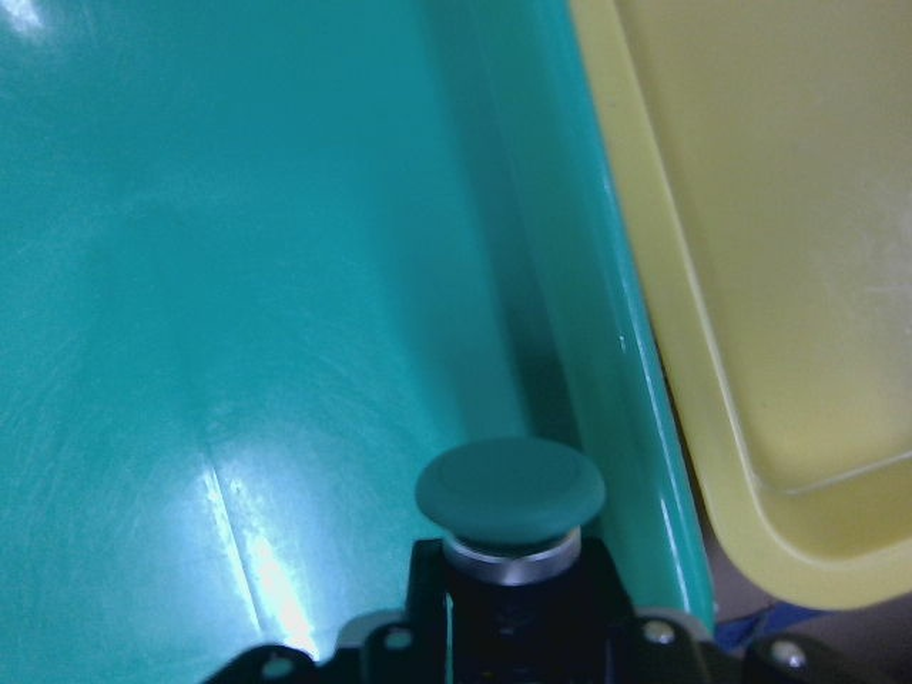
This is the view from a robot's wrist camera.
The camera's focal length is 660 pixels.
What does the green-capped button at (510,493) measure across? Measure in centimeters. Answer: 4.0
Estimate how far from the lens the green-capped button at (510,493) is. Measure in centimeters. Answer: 13.6
